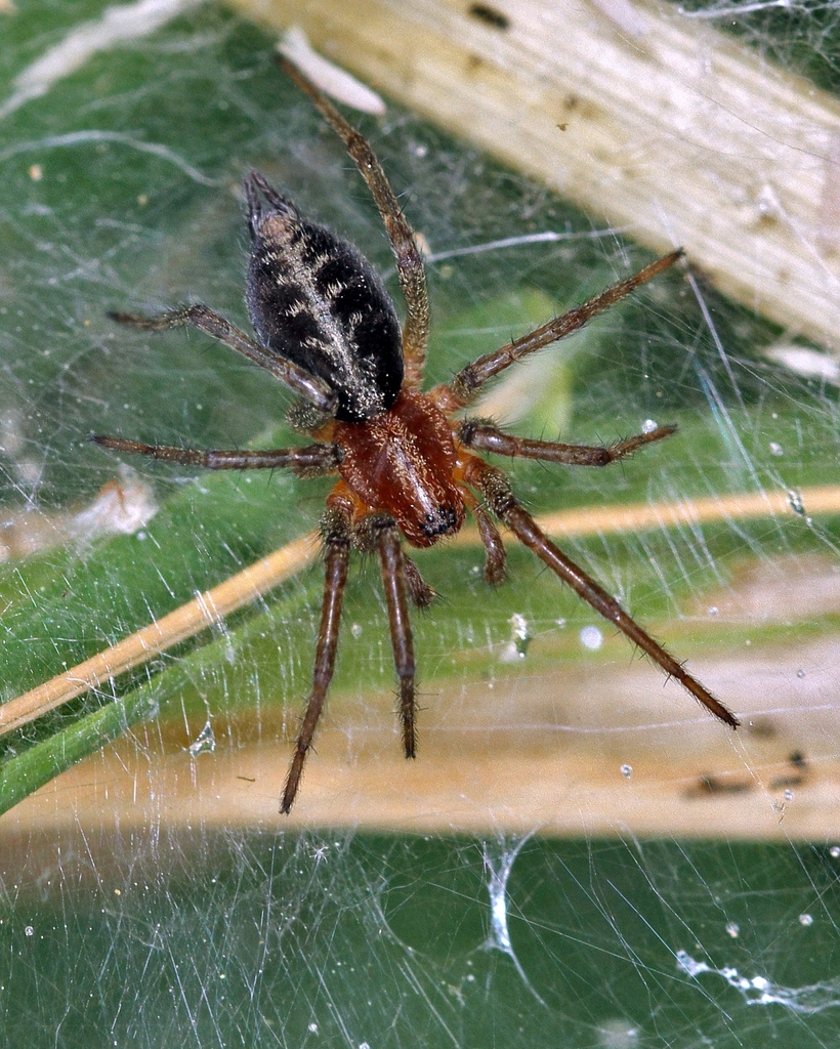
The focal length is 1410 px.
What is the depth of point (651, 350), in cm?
2.3
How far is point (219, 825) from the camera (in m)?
0.020
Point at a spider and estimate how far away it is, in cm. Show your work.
Pixel: (390, 422)
Edges: (280, 59), (731, 726)
Apparent size = sqrt((731 - 280)^2 + (726 - 59)^2) = 805 px
True size ≈ 1.3 cm
Distance from the camera = focal length * true size / apparent size = 1410 * 1.3 / 805 = 2.3 cm
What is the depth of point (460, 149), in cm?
2.6
